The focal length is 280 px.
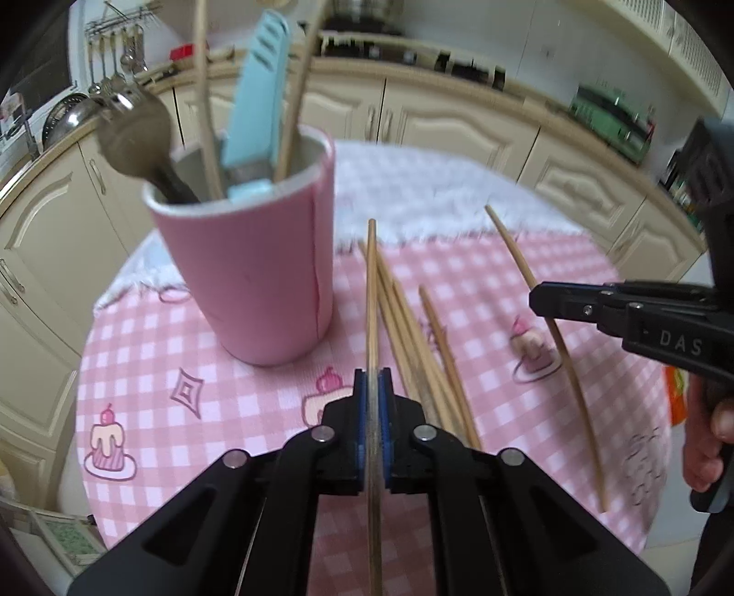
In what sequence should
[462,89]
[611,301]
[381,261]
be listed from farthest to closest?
1. [462,89]
2. [381,261]
3. [611,301]

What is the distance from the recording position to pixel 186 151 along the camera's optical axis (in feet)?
0.319

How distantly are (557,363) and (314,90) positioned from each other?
819 mm

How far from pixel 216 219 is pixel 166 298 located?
0.479 ft

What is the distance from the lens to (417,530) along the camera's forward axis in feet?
0.363

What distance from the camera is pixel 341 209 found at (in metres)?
0.242

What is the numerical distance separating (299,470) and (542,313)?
14.4 centimetres

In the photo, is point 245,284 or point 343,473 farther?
point 245,284

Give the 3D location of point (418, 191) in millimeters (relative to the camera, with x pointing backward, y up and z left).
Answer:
(-274, 120, -50)

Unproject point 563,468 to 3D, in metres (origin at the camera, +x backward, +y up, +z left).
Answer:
(-0.131, -0.106, -0.128)

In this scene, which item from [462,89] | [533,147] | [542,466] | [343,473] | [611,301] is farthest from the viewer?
[533,147]

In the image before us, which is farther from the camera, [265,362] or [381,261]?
[381,261]

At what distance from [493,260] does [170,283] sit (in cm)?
26.8

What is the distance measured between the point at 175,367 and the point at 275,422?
76 mm

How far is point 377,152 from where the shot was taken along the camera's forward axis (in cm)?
31.9

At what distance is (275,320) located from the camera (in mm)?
124

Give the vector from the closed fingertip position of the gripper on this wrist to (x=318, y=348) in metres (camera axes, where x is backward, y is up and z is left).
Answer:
(-0.037, 0.010, 0.031)

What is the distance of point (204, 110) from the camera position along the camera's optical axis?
0.302ft

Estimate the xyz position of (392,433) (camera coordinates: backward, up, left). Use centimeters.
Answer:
(-8.1, -3.9, -0.7)

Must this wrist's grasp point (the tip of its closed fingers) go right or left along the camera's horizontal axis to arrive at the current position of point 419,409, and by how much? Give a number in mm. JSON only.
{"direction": "right", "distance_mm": 18}

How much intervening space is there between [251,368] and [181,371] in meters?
0.048

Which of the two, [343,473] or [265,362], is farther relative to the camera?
[265,362]

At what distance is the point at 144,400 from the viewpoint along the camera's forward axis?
12.8 centimetres

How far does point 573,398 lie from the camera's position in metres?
0.161

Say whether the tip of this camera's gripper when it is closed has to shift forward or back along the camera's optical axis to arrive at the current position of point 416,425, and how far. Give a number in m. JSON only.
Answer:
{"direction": "back", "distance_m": 0.044}

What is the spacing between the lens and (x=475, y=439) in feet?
0.445

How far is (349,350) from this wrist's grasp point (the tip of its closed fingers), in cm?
4.1
